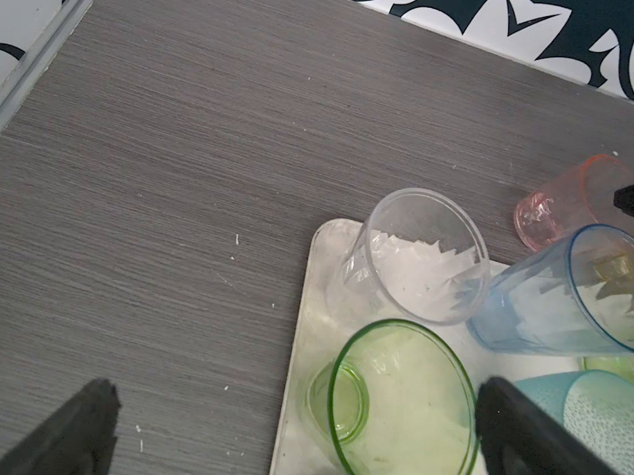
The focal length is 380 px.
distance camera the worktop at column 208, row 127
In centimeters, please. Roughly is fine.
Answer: Maybe 38 cm.
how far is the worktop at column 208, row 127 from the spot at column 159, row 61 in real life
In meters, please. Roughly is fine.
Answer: My estimate is 0.10 m.
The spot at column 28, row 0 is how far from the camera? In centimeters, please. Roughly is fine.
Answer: Depth: 36 cm.
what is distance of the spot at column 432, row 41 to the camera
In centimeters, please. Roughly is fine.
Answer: The spot at column 432, row 41 sits about 52 cm away.
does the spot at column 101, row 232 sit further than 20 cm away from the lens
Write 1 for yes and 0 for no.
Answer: 1
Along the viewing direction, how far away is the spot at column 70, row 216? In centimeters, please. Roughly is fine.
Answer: Roughly 32 cm from the viewpoint.
